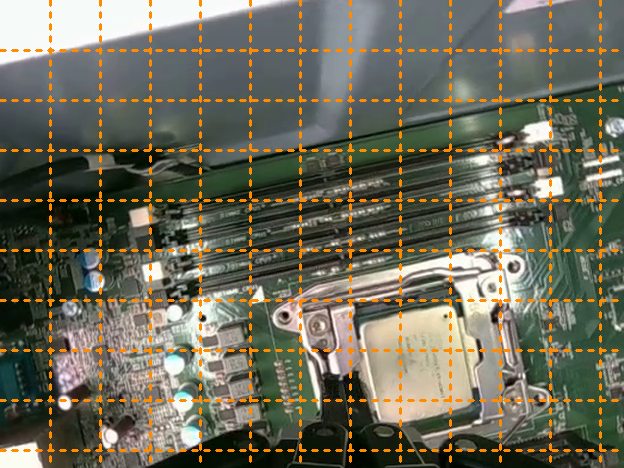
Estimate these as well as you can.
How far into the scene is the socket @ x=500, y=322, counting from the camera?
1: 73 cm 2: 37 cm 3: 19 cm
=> 3
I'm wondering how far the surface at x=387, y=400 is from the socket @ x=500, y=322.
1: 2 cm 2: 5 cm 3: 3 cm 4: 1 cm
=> 2
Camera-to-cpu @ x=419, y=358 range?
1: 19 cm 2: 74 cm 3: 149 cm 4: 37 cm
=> 1
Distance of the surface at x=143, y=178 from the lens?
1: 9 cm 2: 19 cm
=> 2
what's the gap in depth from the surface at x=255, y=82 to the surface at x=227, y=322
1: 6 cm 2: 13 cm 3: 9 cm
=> 3
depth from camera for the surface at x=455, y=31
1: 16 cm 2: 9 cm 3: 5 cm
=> 2
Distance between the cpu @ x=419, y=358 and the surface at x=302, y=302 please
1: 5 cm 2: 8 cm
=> 1
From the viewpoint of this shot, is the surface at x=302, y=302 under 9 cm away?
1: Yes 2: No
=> 2
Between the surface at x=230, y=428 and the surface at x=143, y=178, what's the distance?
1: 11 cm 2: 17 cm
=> 1
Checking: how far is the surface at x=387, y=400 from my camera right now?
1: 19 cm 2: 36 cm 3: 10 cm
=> 1
